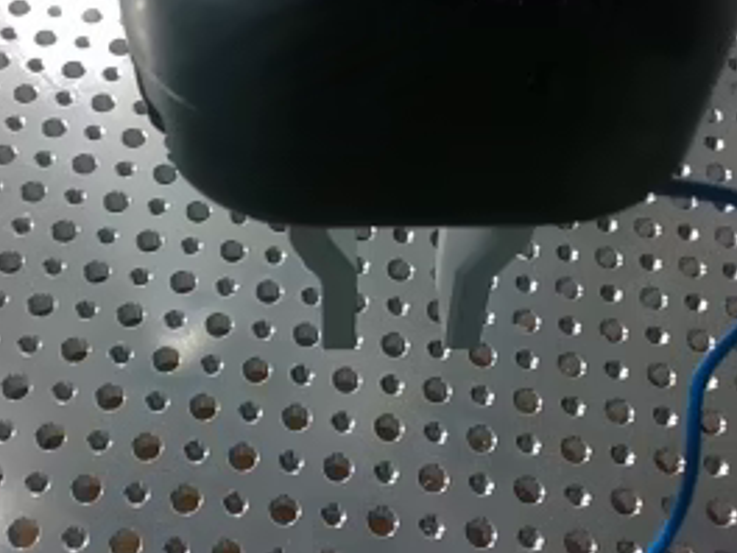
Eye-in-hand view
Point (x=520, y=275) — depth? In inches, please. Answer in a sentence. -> Looking through the camera, point (x=520, y=275) is about 11.3 in away.
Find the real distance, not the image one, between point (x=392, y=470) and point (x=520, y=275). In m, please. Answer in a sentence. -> The straight-line distance between point (x=392, y=470) and point (x=520, y=275) is 0.082 m.
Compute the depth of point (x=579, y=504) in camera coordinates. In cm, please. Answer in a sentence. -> Point (x=579, y=504) sits 25.3 cm from the camera.
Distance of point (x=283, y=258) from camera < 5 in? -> nope
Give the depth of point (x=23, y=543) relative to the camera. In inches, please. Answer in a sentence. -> From the viewpoint of this photo, point (x=23, y=543) is 9.1 in away.
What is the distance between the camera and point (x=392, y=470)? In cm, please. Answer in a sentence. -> The camera is separated from point (x=392, y=470) by 25.1 cm.
